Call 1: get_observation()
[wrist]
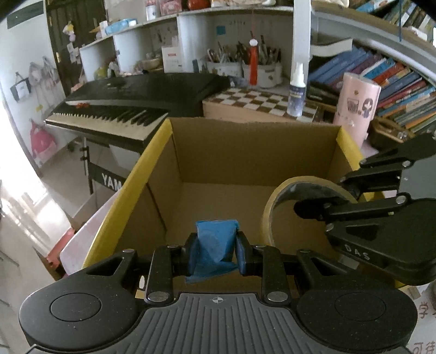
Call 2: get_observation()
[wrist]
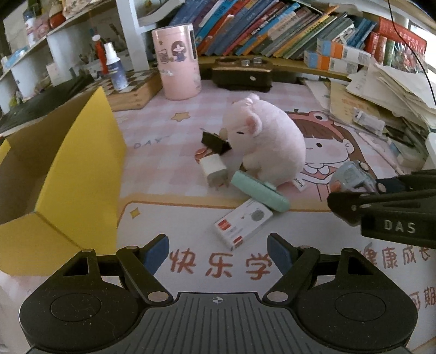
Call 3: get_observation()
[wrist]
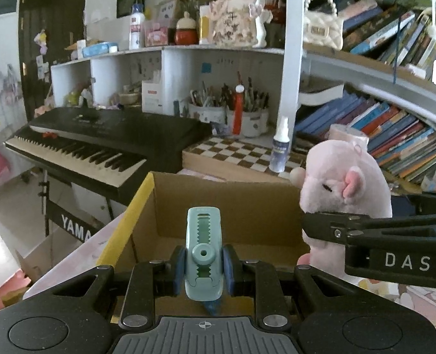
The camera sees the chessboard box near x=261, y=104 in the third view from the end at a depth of 44.2 cm.
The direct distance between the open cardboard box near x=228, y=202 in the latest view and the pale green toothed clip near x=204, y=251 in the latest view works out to 19.5 cm.
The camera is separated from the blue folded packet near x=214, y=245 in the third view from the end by 13.8 cm.
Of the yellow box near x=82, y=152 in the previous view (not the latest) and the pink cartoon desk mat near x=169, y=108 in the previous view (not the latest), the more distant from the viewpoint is the pink cartoon desk mat.
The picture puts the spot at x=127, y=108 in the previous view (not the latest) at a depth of 39.8 cm.
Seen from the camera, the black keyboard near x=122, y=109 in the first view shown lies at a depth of 56.2 cm.
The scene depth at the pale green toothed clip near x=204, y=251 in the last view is 13.3 cm.
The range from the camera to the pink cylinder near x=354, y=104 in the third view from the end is 31.5 cm.
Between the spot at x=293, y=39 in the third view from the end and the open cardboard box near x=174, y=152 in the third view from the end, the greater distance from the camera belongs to the spot at x=293, y=39 in the third view from the end.
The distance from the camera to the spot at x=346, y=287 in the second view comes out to 5.6 cm.
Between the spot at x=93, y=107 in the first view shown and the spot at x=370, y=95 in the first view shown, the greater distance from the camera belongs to the spot at x=93, y=107 in the first view shown.
